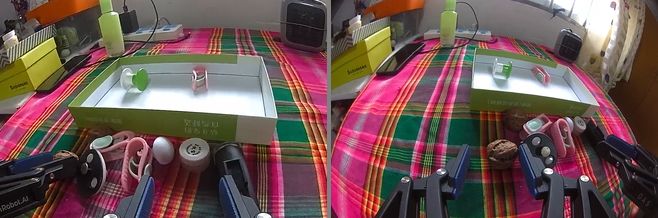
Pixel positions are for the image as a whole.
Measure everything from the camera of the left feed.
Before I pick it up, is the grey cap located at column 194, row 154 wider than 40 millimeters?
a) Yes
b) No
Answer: b) No
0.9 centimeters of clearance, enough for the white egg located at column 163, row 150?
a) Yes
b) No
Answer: b) No
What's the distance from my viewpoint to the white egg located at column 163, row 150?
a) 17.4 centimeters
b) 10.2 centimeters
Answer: a) 17.4 centimeters
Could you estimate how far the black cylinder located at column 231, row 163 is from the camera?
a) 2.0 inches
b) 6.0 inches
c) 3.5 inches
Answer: b) 6.0 inches
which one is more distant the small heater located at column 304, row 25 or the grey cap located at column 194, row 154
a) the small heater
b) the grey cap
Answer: a) the small heater
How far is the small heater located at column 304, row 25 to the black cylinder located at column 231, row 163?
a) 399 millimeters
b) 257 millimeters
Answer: a) 399 millimeters
